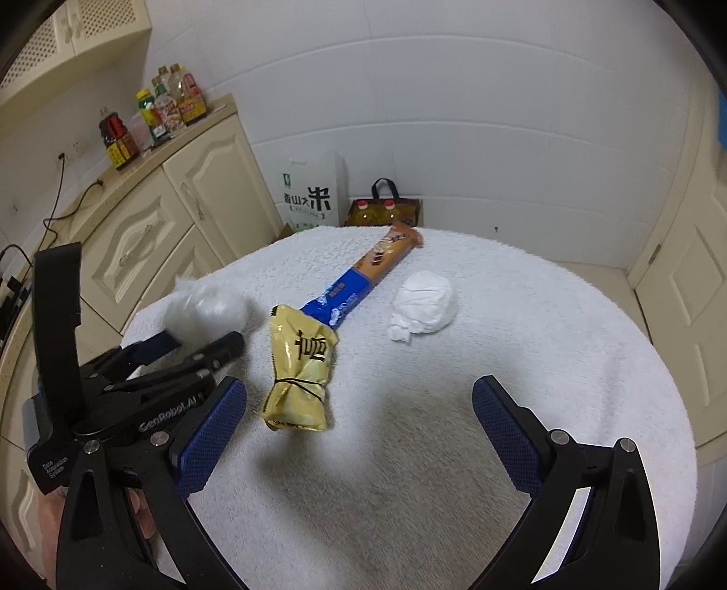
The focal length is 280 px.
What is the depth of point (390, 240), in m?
0.214
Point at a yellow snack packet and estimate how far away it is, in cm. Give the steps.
Location: (301, 343)
Edge pixels: (273, 366), (329, 371)
Size in pixels = √((329 − 273)² + (371 − 366)²) = 56 px
Physical size ≈ 3.3 cm
Distance from the camera = focal length × physical size ÷ size in pixels = 280 × 3.3 ÷ 56 = 16.5 cm
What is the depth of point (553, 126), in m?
0.598
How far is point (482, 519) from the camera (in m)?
0.099
